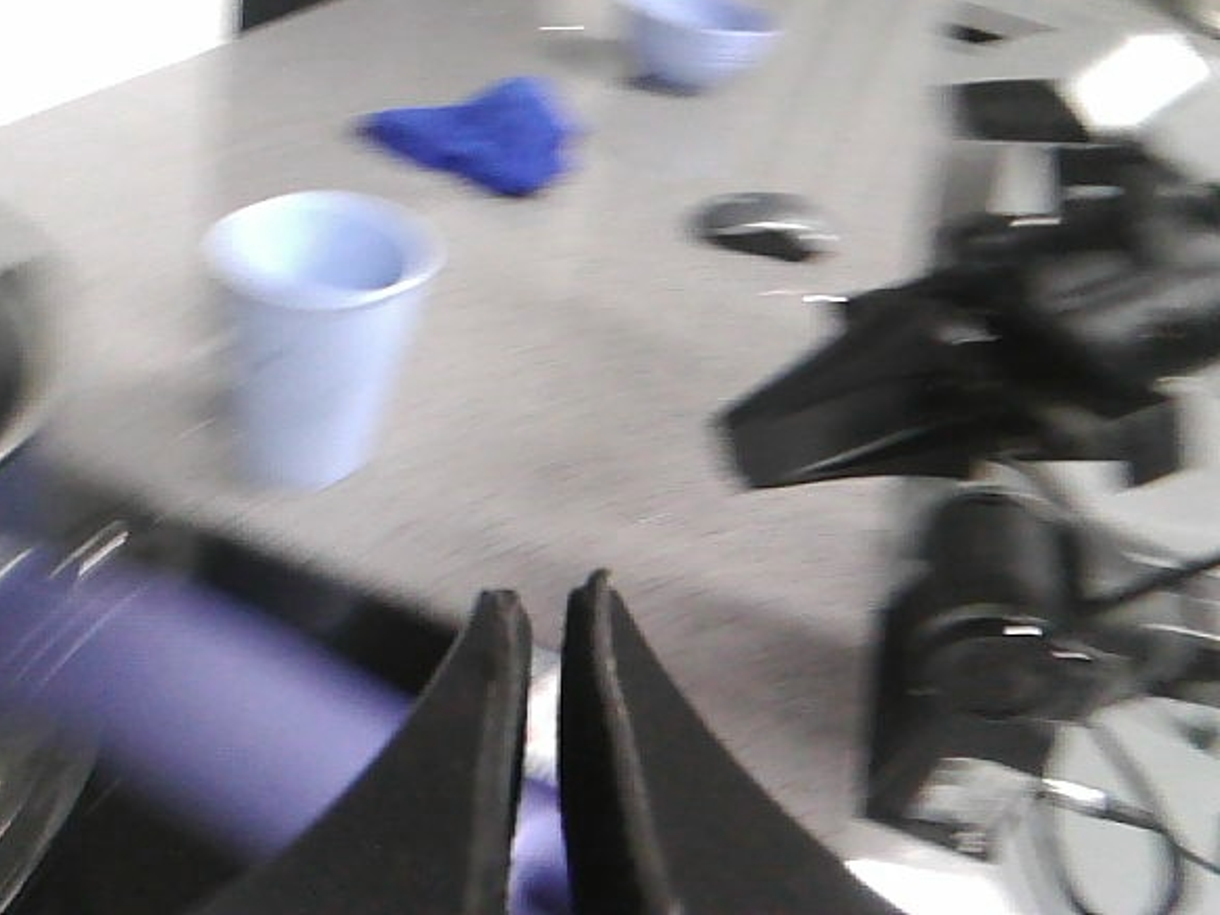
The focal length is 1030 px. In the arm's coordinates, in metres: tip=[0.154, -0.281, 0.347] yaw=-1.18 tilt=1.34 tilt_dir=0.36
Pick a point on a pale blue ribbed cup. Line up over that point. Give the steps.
Pale blue ribbed cup: pixel (325, 275)
Where the gripper would land: below the image
Offset right in the image ≈ -0.073 m
Offset up in the image ≈ 0.319 m
Image right, in the arm's axes = (cos(yaw), sin(yaw)) = (cos(-1.18), sin(-1.18)) = (0.381, -0.925)
Image up, in the arm's axes = (-sin(yaw), cos(yaw)) = (0.925, 0.381)
Move = offset right × image right + offset up × image up = -0.073 × (0.381, -0.925) + 0.319 × (0.925, 0.381) = (0.267, 0.189) m
New position = tip + move = (0.154, -0.281) + (0.267, 0.189) = (0.421, -0.092) m
Length of the move = √(0.267² + 0.189²) = 0.327 m
Lined up before the move (within 0.02 m)? 0.327 ≥ 0.02, so no
